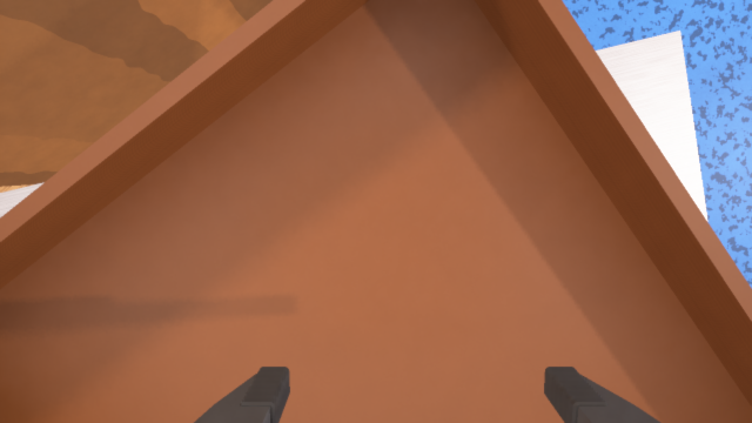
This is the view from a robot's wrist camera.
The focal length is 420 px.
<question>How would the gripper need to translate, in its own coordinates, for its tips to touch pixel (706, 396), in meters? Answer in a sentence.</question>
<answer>The fingertips will meet pixel (706, 396) after a gripper-frame move of 0.133 metres right, 0.046 metres down and 0.068 metres forward.</answer>
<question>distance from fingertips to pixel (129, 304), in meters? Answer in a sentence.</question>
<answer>The gap between the jaw tips and pixel (129, 304) is about 0.131 metres.</answer>
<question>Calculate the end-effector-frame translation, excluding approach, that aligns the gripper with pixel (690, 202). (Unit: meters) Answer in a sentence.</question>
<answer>The horizontal and vertical correction to target pixel (690, 202) is 0.090 metres right and 0.043 metres up.</answer>
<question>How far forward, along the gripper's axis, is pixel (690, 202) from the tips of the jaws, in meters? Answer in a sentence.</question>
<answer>Moving straight along its axis, the tool tip reaches the level of pixel (690, 202) after 0.031 metres.</answer>
